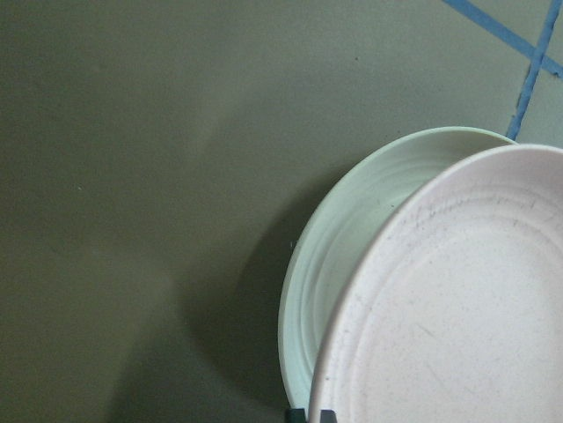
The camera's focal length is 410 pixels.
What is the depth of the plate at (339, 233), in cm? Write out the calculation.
Real span ~ 15.6 cm
Edges: (278, 350), (451, 127)
Apparent span = sqrt((451 - 278)**2 + (350 - 127)**2) = 282 px
Depth = focal length * real span / apparent span = 410 * 15.6 / 282 = 22.7 cm
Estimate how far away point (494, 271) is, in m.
0.21
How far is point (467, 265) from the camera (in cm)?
20.5
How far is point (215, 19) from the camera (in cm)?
22.2
